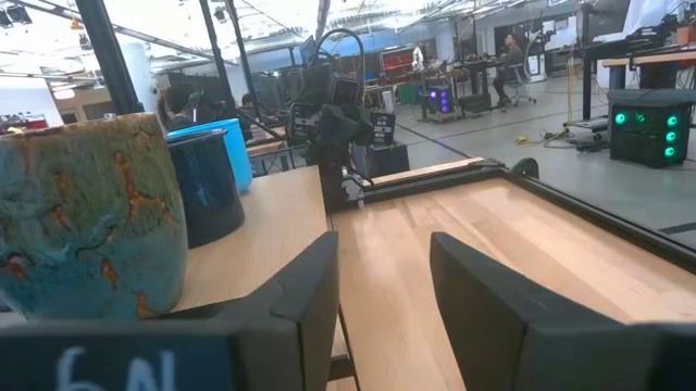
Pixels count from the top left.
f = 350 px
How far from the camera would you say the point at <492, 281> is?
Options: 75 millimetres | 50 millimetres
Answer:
75 millimetres
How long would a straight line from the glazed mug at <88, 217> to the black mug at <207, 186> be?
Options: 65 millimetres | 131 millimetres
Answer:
131 millimetres
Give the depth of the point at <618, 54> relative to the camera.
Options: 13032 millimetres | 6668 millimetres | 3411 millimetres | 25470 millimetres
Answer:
3411 millimetres
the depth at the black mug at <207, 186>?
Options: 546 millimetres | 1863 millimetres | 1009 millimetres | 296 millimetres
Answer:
296 millimetres
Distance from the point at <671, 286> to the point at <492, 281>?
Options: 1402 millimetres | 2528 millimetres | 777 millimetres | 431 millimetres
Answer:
431 millimetres
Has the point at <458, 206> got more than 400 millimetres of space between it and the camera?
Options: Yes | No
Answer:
Yes
